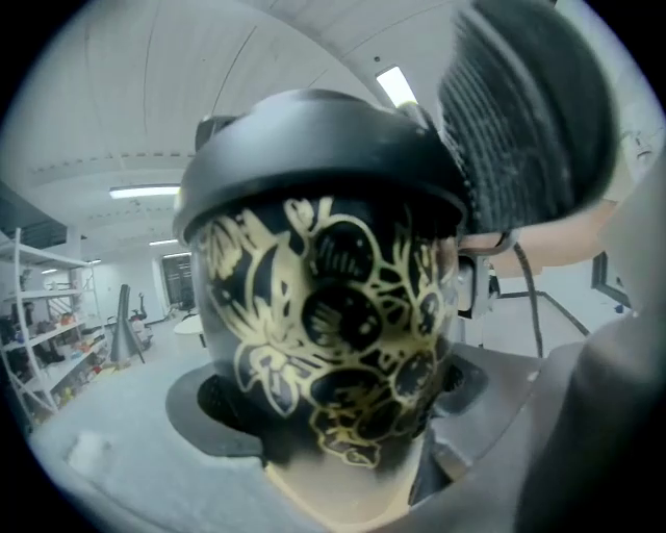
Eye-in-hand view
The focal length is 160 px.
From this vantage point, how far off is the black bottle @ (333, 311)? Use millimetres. 78 millimetres
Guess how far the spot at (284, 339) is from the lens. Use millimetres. 74 millimetres
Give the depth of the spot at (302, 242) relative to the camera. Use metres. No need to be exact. 0.08 metres
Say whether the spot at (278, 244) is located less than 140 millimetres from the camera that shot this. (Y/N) Y
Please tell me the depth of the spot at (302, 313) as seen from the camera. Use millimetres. 77 millimetres
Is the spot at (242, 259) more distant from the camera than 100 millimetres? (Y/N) N
